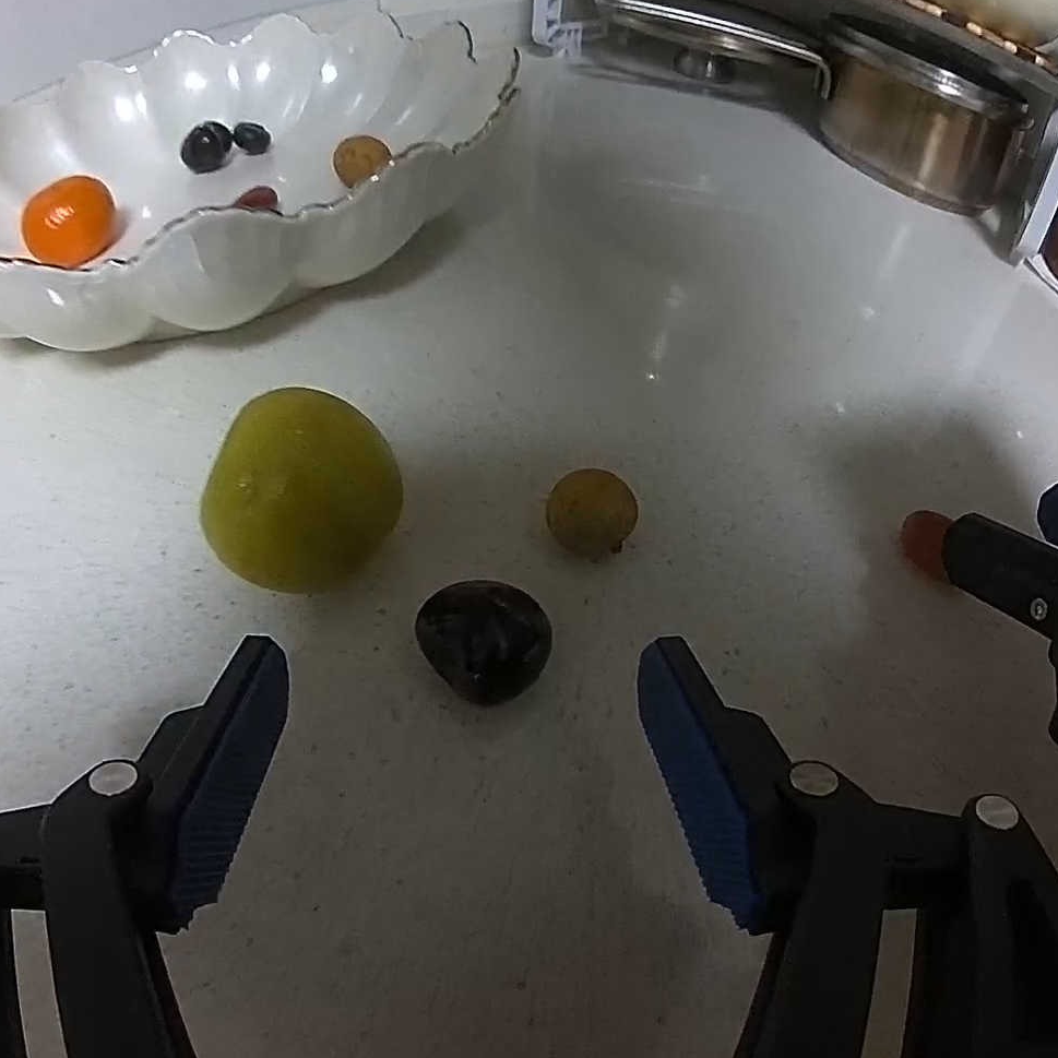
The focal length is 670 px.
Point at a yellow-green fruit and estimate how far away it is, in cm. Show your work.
Location: (302, 494)
Edge pixels: (258, 586), (349, 403)
Size in pixels = √((349 - 258)² + (586 - 403)²) = 204 px
Physical size ≈ 4.5 cm
Depth = focal length × physical size / size in pixels = 670 × 4.5 / 204 = 14.8 cm
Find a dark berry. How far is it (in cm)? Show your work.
Location: (484, 637)
Edge pixels: (443, 589), (530, 685)
Size in pixels = √((530 - 443)² + (685 - 589)²) = 130 px
Physical size ≈ 2.8 cm
Depth = focal length × physical size / size in pixels = 670 × 2.8 / 130 = 14.4 cm
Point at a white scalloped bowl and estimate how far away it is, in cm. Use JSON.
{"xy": [187, 262], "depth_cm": 16.3}
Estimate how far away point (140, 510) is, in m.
0.18
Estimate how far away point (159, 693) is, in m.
0.14
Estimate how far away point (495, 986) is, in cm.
10.5
